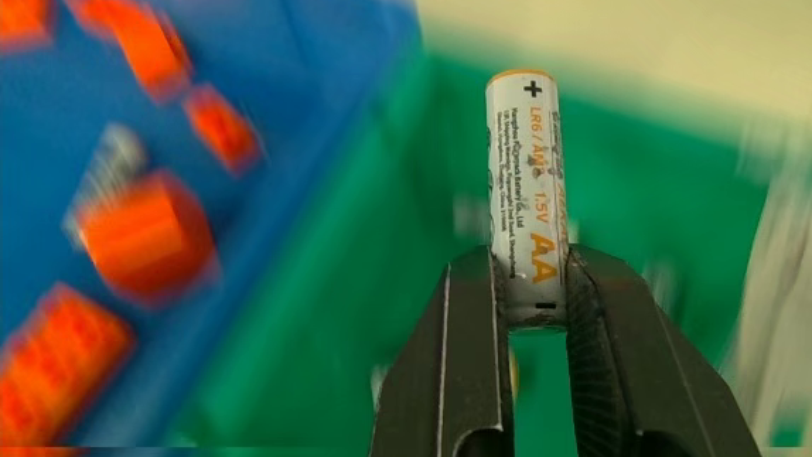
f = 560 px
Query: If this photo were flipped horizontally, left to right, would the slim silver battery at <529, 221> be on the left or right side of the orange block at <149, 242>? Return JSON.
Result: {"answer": "left"}
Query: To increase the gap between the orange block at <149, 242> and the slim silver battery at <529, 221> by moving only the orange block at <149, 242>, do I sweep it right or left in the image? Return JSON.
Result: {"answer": "left"}
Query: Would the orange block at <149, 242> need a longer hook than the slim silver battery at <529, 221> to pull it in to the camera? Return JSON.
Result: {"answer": "yes"}
